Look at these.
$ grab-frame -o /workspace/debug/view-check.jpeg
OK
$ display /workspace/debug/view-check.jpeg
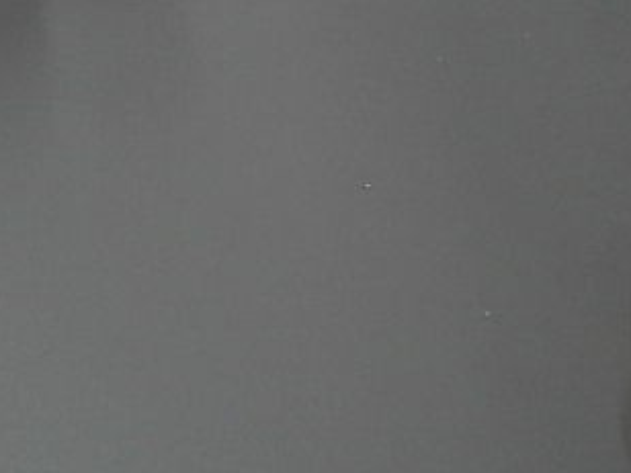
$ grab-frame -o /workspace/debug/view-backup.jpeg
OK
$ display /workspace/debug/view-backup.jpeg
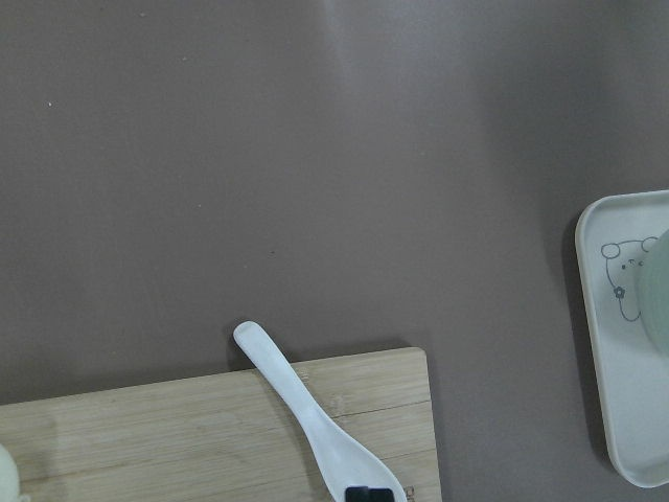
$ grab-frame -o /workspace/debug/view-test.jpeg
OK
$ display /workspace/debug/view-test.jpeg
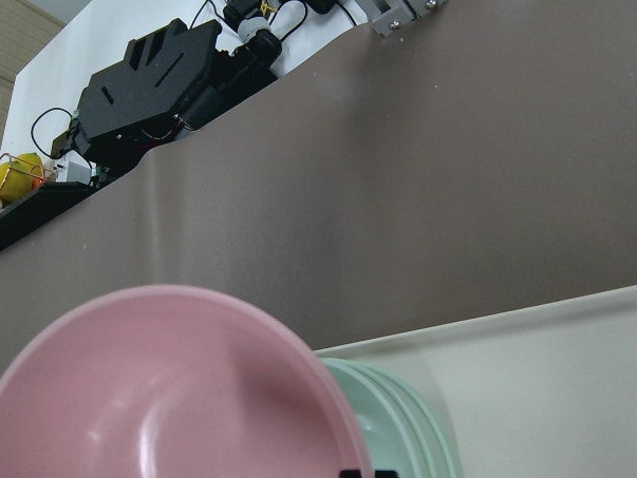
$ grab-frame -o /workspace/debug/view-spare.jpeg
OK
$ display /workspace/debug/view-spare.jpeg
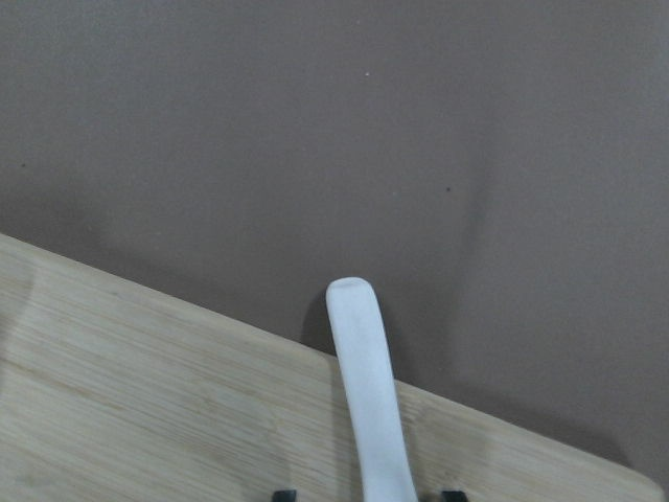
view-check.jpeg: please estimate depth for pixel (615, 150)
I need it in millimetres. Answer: 381 mm
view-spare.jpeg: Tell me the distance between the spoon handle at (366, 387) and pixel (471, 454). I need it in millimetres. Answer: 40 mm
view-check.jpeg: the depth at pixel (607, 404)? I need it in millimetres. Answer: 383 mm
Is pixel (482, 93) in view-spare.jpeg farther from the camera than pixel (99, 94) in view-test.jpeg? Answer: no
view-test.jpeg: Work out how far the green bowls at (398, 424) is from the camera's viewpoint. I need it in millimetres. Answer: 227 mm
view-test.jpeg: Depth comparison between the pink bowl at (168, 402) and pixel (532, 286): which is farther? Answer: pixel (532, 286)
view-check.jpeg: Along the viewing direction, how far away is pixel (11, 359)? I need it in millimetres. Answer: 377 mm
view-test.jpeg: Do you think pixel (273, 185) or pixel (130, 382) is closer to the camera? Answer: pixel (130, 382)
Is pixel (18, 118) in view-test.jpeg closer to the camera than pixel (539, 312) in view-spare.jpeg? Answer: no
